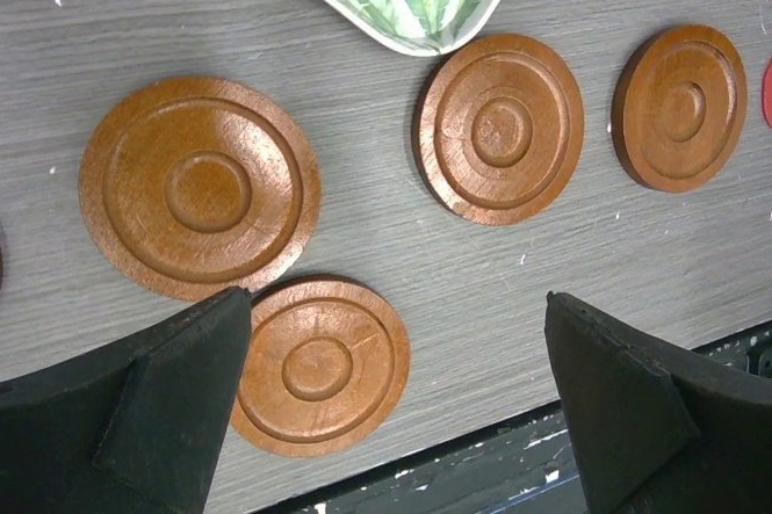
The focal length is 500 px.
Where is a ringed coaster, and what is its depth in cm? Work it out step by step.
Position in the image: (680, 95)
Edge pixels: (679, 27), (679, 192)
Apparent span = 192 - 27 = 165 px
Real span ~ 10.7 cm
Depth = focal length * real span / apparent span = 500 * 10.7 / 165 = 32.4 cm
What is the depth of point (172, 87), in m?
0.226
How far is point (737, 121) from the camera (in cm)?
35.1
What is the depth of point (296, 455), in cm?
29.0
